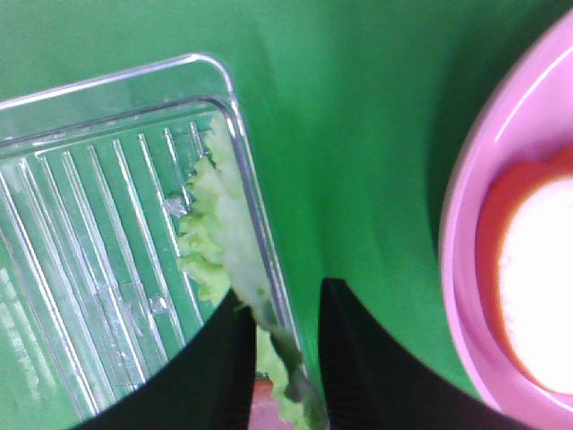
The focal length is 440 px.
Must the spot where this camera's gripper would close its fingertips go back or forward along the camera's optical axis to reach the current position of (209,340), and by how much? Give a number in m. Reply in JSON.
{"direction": "back", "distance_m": 0.035}

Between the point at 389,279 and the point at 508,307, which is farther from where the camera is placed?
the point at 389,279

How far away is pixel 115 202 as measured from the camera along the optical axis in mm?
189

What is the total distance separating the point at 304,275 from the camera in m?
0.193

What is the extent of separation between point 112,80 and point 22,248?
8.7cm

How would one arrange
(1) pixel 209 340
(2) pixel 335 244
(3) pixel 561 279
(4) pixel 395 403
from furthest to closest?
1. (2) pixel 335 244
2. (3) pixel 561 279
3. (1) pixel 209 340
4. (4) pixel 395 403

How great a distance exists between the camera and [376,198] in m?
0.182

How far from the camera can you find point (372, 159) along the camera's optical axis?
0.178m

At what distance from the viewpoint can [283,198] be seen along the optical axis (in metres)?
0.184

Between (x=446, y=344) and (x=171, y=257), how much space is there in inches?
5.03

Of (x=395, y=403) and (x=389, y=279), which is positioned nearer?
(x=395, y=403)

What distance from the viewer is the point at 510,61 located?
16.5 cm

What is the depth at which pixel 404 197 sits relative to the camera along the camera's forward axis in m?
0.181

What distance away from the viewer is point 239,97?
0.174 m

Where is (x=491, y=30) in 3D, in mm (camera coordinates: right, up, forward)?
(75, 60, 162)

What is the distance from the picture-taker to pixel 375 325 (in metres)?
0.092

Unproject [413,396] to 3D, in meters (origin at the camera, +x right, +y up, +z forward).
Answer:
(0.019, -0.030, 0.067)

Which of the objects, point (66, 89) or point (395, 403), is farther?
point (66, 89)

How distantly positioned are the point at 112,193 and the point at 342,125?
100 mm

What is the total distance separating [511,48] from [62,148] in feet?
0.589

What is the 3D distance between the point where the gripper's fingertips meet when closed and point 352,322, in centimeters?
3.2

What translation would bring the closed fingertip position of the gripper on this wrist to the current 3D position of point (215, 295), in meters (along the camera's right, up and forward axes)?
(-0.031, -0.012, 0.074)

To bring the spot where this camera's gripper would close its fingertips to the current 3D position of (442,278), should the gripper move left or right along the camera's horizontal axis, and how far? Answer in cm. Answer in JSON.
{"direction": "right", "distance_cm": 5.5}

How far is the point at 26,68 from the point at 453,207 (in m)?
0.170

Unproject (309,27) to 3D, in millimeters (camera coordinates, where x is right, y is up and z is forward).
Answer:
(9, 63, 165)

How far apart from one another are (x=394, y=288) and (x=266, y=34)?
0.386 ft

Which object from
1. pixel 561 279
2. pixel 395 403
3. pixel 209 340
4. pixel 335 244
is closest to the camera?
pixel 395 403
